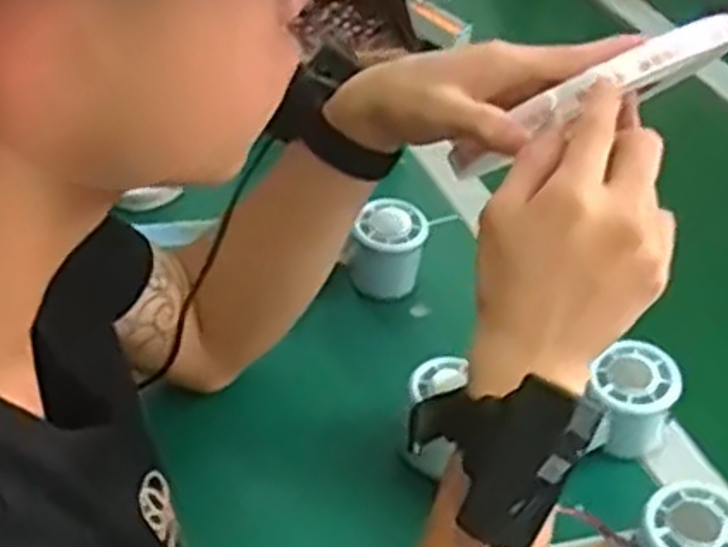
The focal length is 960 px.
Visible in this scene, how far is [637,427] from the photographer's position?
0.627 m

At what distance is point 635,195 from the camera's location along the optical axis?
0.420 m

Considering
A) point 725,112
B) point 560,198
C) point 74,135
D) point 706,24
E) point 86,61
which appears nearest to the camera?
point 86,61

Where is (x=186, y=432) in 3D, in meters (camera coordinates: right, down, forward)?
(-0.128, 0.114, 0.691)

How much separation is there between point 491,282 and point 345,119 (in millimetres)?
151

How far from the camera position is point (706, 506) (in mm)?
541

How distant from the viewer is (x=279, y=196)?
1.922ft

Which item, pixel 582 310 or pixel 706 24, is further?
pixel 706 24

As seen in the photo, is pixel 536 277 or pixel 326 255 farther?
pixel 326 255

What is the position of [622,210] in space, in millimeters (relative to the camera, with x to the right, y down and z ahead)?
(109, -27, 406)

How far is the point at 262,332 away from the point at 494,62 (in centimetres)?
24.0

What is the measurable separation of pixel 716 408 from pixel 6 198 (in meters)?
0.686

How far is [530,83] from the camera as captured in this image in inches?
19.73

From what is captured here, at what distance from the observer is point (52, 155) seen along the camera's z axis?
0.296 metres

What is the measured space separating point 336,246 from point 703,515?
0.265 m

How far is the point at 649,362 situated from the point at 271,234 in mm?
257

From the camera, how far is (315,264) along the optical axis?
60.9cm

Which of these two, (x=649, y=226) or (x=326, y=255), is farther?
(x=326, y=255)

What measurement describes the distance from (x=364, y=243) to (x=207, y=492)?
208 millimetres

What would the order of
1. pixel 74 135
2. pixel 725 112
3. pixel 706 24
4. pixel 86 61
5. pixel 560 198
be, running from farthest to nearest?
1. pixel 725 112
2. pixel 706 24
3. pixel 560 198
4. pixel 74 135
5. pixel 86 61

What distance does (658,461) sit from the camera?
0.649 m

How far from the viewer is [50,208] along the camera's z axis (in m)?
0.321

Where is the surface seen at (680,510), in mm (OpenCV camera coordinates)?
(178, 133, 543)
